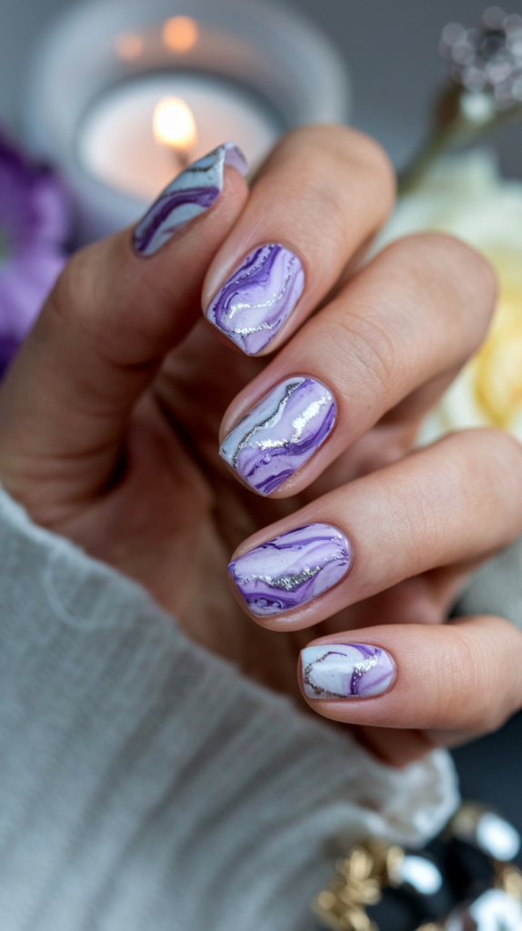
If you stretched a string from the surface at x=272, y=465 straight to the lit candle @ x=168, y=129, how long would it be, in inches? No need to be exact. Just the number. 4
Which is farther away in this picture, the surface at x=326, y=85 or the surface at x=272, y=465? surface at x=326, y=85
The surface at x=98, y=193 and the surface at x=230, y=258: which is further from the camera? surface at x=98, y=193
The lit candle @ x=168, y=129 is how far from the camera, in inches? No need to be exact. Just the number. 9
